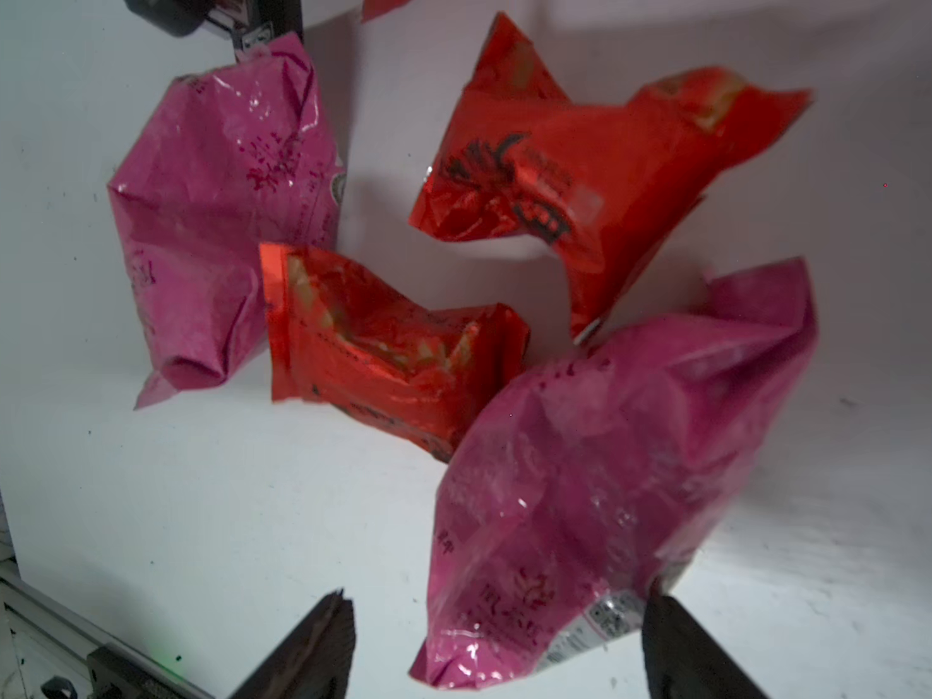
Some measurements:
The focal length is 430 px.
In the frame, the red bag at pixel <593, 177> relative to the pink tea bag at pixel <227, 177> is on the right.
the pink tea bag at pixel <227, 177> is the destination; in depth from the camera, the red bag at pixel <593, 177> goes farther
